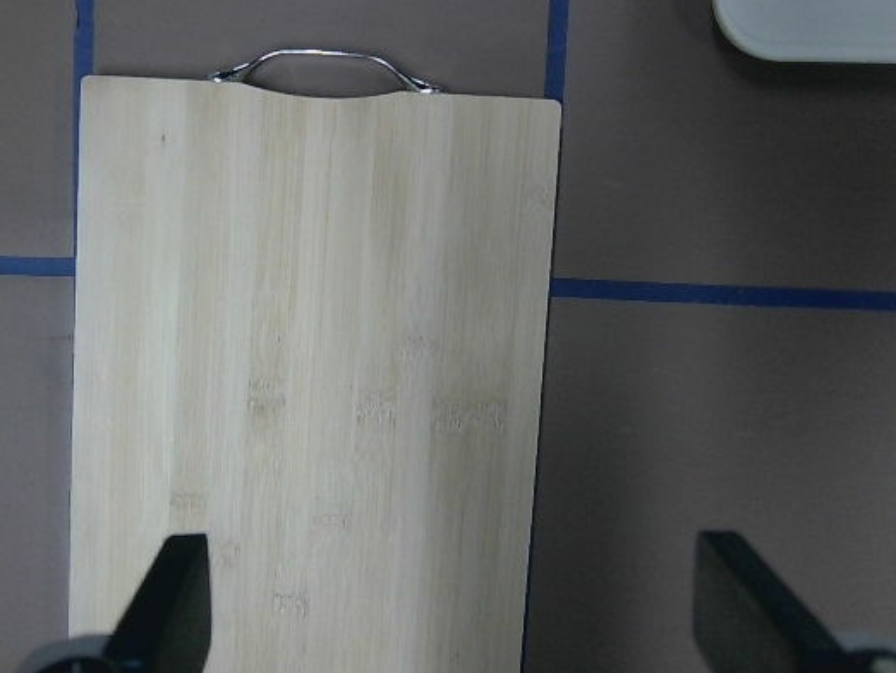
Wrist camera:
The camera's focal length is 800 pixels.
The arm brings its fingertips to the bamboo cutting board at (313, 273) by translating the gripper 51 mm to the left, 27 mm up and 251 mm forward.
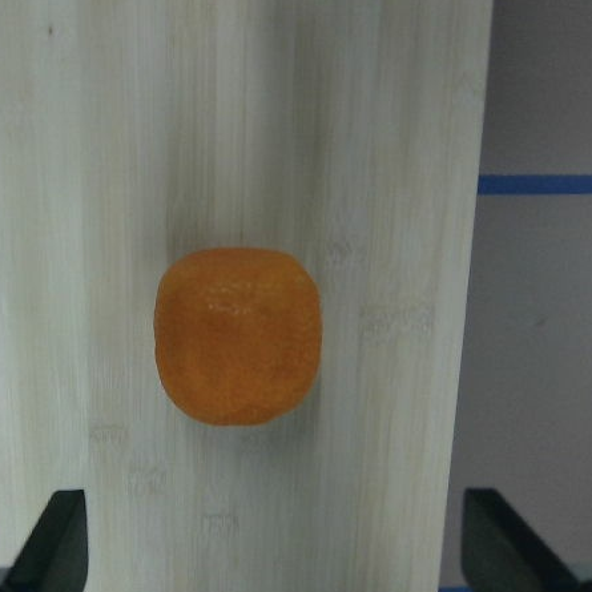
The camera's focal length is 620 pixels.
The arm brings its fingertips to the orange by translating the gripper 7 mm to the left, 36 mm up and 75 mm forward.
